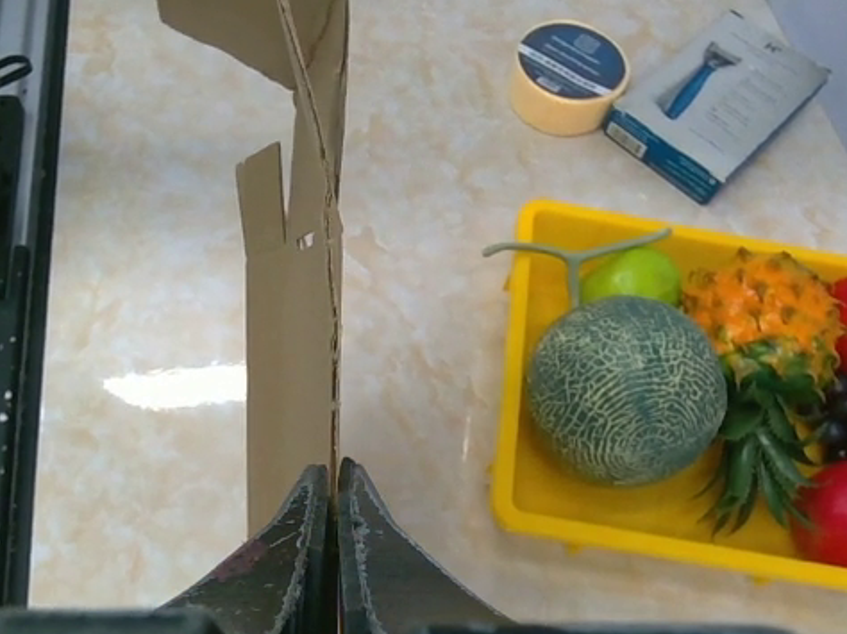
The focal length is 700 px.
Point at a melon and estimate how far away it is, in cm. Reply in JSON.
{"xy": [626, 386], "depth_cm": 38.8}
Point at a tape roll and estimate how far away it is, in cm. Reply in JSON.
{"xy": [570, 70], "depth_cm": 60.2}
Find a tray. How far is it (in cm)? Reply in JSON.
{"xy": [538, 499], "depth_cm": 47.7}
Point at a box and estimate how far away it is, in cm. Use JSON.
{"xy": [697, 118], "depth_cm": 59.5}
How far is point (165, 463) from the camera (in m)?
0.474
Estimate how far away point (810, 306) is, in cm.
43.7
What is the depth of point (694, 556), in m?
0.406
